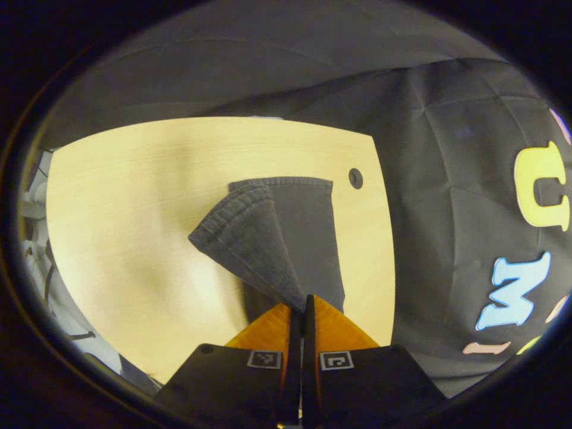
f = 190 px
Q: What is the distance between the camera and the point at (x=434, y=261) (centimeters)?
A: roughly 59.2 cm
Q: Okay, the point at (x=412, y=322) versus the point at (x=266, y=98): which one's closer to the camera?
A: the point at (x=412, y=322)
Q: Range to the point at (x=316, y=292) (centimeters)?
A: roughly 37.8 cm
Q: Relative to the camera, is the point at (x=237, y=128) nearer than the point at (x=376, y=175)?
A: yes
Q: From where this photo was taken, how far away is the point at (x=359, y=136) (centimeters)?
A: roughly 55.5 cm
